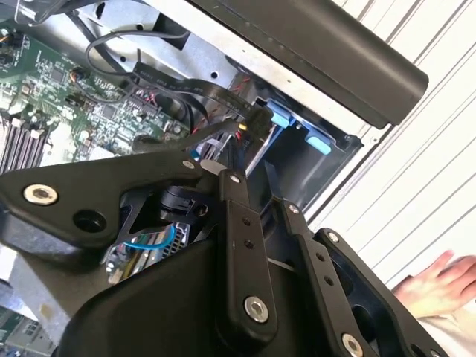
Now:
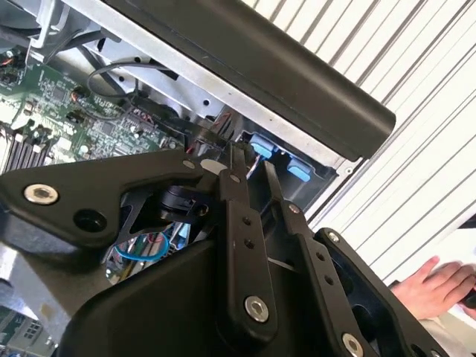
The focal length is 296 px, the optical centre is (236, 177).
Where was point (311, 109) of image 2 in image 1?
[335, 68]
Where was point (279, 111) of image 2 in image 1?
[299, 72]
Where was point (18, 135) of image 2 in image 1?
[15, 120]
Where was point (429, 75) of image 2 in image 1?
[451, 50]
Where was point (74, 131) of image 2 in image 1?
[74, 115]
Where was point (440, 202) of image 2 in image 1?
[460, 189]
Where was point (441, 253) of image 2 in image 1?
[455, 247]
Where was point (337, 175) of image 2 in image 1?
[361, 145]
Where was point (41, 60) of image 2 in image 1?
[32, 17]
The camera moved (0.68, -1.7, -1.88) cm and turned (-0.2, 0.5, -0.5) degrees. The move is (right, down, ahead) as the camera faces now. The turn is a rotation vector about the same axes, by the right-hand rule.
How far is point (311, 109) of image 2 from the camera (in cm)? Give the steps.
Match in image 1: (335, 68)
Lens distortion: small
With the camera's turn undone = (335, 68) rotated by (0.2, -0.5, 0.5) degrees = (333, 68)
Parallax in y = 68 - 109 = -41 px
Pixels from centre = 68 - 177 = -109 px
Depth = (focal length · move down - pixels from centre · move ahead) / parallax = (296 · (-1.7) - (-109) · (-1.88)) / (-41) = (-503.2 - 204.92) / (-41) = -708.12 / (-41) = 17.3 cm
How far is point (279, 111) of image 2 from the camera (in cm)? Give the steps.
Match in image 1: (299, 72)
Lens distortion: small
With the camera's turn undone = (299, 72) rotated by (0.2, -0.5, 0.5) degrees = (297, 72)
Parallax in y = 72 - 111 = -39 px
Pixels from centre = 72 - 177 = -105 px
Depth = (focal length · move down - pixels from centre · move ahead) / parallax = (296 · (-1.7) - (-105) · (-1.88)) / (-39) = (-503.2 - 197.4) / (-39) = -700.6 / (-39) = 18.0 cm
